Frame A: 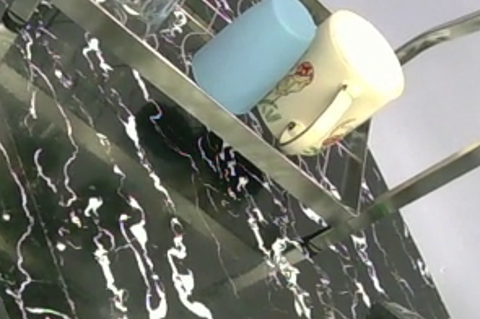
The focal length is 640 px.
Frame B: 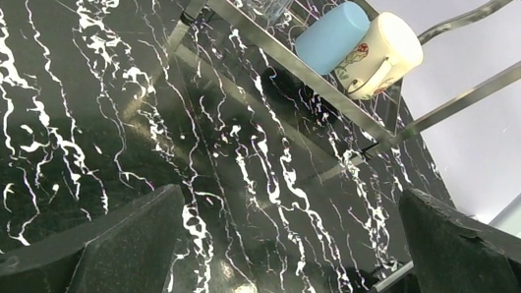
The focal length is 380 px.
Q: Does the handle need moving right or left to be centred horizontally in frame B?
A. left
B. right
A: A.
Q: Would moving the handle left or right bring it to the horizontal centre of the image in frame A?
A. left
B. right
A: A.
